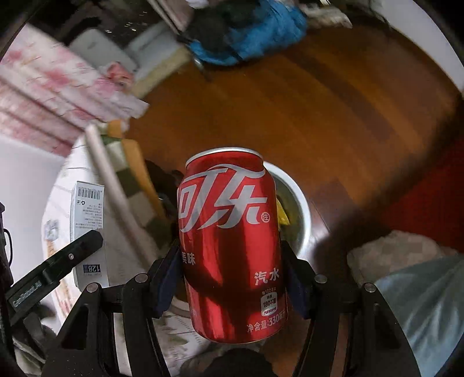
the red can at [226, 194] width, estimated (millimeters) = 54
